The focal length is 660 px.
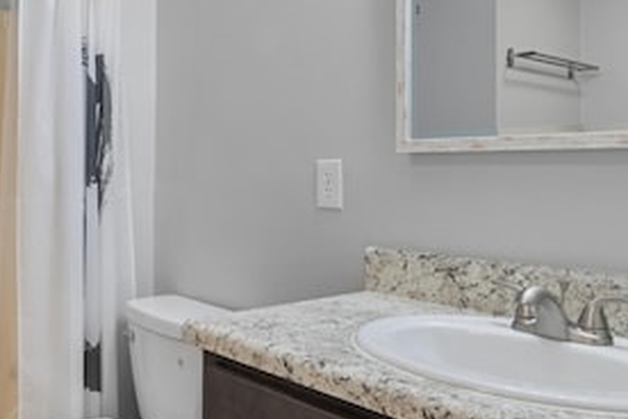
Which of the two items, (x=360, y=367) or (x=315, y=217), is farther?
(x=315, y=217)

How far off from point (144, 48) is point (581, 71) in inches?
54.4

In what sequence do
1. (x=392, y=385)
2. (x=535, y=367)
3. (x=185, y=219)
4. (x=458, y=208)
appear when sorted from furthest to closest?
1. (x=185, y=219)
2. (x=458, y=208)
3. (x=535, y=367)
4. (x=392, y=385)

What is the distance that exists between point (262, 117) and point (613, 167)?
878 millimetres

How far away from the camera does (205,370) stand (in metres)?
1.17

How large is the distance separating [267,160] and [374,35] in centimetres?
46

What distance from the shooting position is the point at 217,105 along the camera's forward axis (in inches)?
77.0

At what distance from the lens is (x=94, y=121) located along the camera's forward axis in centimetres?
189

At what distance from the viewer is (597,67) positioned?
49.7 inches

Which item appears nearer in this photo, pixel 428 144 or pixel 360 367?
pixel 360 367

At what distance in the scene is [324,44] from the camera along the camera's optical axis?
5.48 feet

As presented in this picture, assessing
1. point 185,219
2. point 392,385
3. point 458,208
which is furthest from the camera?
point 185,219

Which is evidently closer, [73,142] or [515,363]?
[515,363]

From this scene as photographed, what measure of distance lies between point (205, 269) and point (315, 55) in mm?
735

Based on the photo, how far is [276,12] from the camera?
178cm

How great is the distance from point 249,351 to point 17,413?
1.19m

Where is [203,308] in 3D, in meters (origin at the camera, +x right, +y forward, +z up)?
(-0.33, 1.91, -0.29)

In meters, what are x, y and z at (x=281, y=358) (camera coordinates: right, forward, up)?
(-0.06, 1.01, -0.22)

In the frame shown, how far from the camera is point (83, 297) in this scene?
1892 mm

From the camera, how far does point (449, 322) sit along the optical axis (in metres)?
1.26

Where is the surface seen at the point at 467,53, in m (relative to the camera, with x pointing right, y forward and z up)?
(0.30, 1.43, 0.32)

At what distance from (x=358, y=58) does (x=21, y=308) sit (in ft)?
3.86

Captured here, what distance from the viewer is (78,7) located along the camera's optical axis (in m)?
1.84
